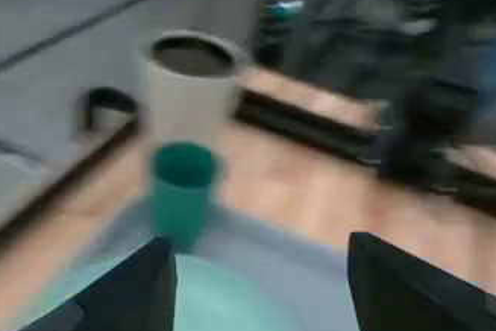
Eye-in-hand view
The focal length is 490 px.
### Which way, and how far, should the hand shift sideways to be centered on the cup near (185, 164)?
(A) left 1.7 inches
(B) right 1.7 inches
(A) left 1.7 inches

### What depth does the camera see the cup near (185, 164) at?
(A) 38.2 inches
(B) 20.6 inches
(B) 20.6 inches

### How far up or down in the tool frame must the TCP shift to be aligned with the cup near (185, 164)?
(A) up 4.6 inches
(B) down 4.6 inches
(B) down 4.6 inches

